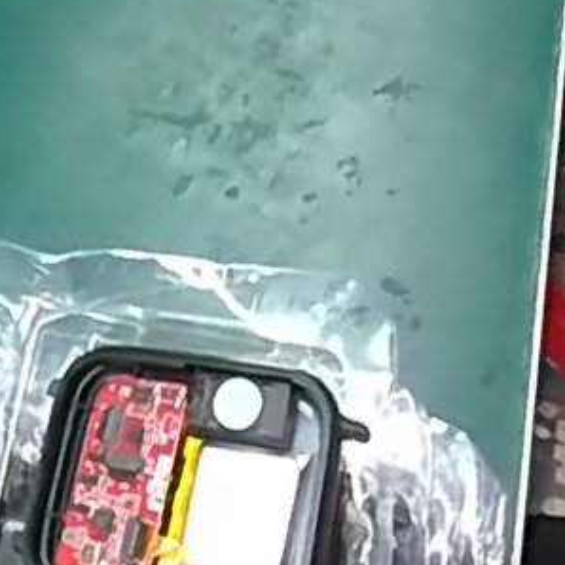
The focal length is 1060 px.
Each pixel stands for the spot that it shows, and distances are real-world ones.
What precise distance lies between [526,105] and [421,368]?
3.45 inches

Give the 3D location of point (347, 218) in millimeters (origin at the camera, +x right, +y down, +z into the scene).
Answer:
(18, -18, 292)

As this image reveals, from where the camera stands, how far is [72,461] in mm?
160

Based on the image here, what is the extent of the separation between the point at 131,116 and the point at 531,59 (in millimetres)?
122

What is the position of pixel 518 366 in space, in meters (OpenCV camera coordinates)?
(0.058, 0.020, 0.268)

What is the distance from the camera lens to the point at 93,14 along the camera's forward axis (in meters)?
0.33

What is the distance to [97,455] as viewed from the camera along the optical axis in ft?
0.52

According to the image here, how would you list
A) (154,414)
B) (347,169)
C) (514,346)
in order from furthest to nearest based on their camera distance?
(347,169) > (514,346) > (154,414)

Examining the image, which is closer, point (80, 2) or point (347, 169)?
point (347, 169)

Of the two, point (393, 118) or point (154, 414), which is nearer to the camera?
point (154, 414)

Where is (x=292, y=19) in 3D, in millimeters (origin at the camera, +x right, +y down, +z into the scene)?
(3, -82, 326)

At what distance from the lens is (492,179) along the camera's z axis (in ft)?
0.96

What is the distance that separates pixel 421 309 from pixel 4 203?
12.1 centimetres

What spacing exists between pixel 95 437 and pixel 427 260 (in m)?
0.14

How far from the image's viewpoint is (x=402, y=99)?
310mm

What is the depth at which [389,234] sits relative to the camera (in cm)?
28.8

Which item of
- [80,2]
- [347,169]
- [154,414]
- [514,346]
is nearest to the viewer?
[154,414]

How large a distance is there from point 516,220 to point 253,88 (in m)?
0.09

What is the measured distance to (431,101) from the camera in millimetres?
311

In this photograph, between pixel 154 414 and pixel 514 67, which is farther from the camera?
pixel 514 67

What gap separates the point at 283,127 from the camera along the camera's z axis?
0.30 m

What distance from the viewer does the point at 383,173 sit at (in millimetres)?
298

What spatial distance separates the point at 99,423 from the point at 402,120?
6.81 inches
